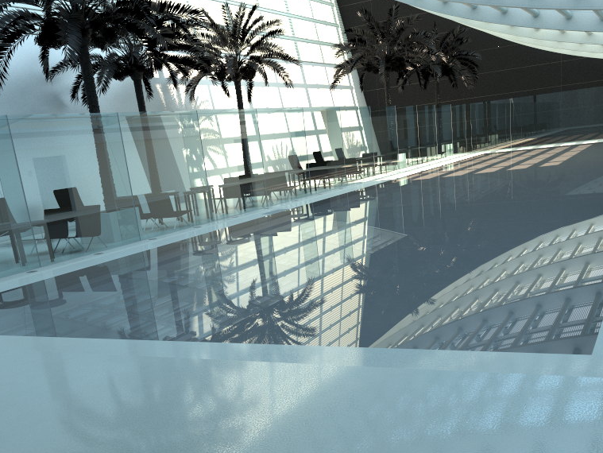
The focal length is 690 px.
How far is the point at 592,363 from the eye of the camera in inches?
182

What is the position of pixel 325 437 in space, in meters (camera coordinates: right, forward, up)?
(0.14, 3.81, -1.19)

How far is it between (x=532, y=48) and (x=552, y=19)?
19118 mm

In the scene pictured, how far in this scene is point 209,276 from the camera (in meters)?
9.98

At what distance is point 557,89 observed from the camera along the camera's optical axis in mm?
40129

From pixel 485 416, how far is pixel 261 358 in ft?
7.29

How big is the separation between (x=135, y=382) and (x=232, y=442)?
63.4 inches

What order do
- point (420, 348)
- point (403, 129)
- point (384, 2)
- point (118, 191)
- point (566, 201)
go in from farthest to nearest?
point (384, 2)
point (403, 129)
point (118, 191)
point (566, 201)
point (420, 348)

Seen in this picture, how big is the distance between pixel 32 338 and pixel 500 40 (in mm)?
38313

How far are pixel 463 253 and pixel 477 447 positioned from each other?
6197mm

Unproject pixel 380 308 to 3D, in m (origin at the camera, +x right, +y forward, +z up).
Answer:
(0.79, 6.90, -0.81)

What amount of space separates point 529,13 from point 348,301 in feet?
55.4

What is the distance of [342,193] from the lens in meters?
22.6

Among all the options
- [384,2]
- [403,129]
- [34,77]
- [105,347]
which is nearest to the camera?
[105,347]

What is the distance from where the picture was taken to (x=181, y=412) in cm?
446

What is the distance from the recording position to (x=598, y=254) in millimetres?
8346

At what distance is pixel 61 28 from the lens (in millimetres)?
14067

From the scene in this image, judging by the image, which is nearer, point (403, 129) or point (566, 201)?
point (566, 201)

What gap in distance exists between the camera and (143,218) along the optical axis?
15377 mm

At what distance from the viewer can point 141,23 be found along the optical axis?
14785 mm

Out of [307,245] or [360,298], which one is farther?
[307,245]

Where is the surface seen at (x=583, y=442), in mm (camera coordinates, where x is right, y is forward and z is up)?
(1443, 3404, -1087)

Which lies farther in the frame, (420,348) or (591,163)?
(591,163)
